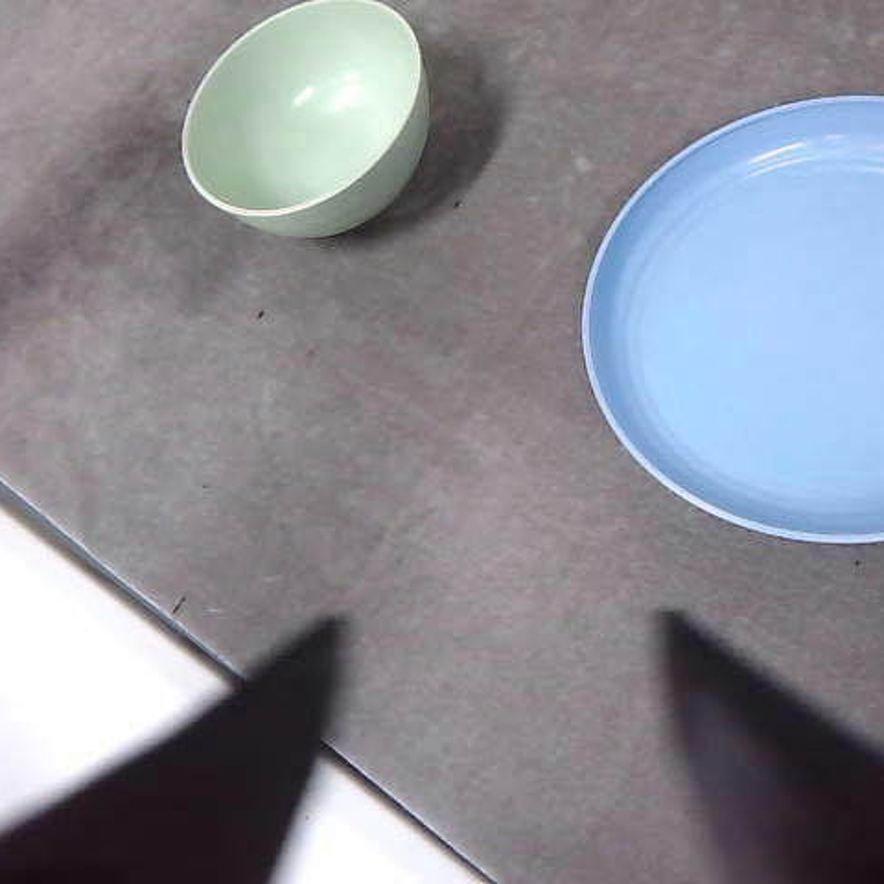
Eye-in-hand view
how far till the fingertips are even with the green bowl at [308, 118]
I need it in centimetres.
41.6 cm.
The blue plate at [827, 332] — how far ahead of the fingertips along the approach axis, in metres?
0.243 m.
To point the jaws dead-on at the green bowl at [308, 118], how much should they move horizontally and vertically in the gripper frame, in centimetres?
Left: 11.0 cm and up: 7.1 cm.
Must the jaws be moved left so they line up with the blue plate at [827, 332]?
No.
